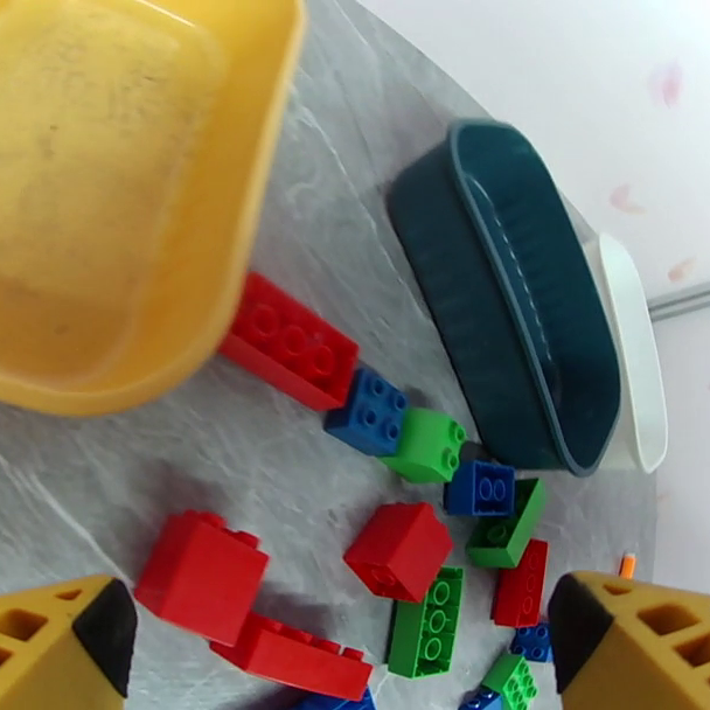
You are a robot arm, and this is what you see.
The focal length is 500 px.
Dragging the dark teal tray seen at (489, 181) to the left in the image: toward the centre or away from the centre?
toward the centre

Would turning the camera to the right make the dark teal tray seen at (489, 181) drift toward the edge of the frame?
no

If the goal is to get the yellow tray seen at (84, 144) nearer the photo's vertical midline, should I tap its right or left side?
left

